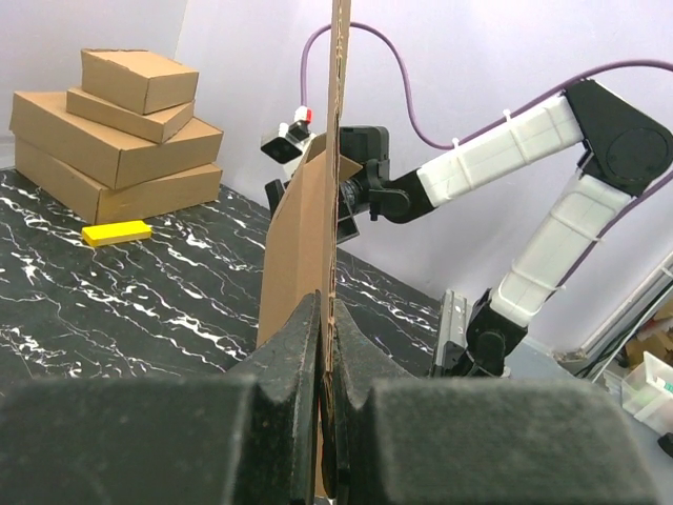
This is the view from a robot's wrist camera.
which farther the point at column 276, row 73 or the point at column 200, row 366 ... The point at column 276, row 73.
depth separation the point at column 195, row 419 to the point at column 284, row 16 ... 74.5 cm.
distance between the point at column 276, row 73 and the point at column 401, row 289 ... 49.4 cm.
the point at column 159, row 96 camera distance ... 60.1 cm.
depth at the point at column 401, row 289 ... 79.7 cm.
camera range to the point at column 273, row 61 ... 81.1 cm.
